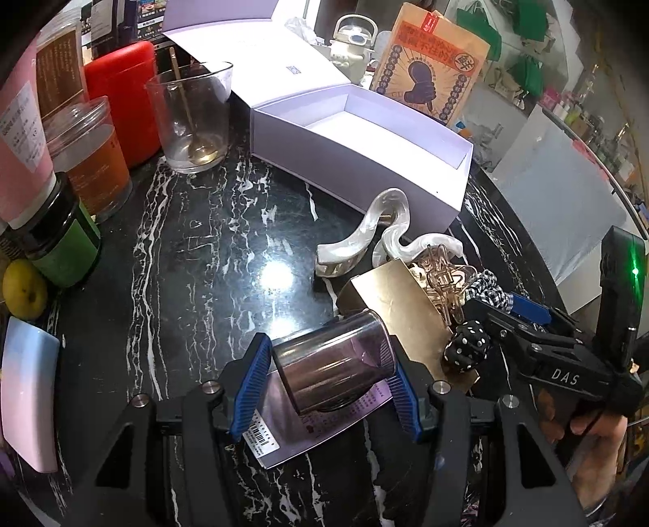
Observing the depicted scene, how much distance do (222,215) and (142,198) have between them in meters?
0.10

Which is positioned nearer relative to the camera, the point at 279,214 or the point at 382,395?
the point at 382,395

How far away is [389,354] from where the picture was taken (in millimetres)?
100

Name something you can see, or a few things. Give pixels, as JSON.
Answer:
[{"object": "small clear jar", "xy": [333, 365]}]

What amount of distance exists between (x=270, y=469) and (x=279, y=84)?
1.198ft

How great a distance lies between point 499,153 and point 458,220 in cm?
214.2

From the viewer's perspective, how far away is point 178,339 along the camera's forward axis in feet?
0.47

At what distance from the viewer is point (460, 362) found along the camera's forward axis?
11.4 cm

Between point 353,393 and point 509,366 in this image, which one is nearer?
point 353,393

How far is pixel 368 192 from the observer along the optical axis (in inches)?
8.38

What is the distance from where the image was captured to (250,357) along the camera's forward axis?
95mm

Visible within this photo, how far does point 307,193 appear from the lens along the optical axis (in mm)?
235

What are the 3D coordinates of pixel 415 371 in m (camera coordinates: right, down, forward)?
(0.036, 0.037, 0.086)

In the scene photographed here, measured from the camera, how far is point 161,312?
149 millimetres

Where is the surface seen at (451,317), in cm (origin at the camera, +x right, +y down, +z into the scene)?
(8.5, 2.8, 14.7)

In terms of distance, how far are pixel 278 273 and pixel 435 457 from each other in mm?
157

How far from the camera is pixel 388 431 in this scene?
137 mm

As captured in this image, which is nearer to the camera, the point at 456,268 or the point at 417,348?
the point at 417,348
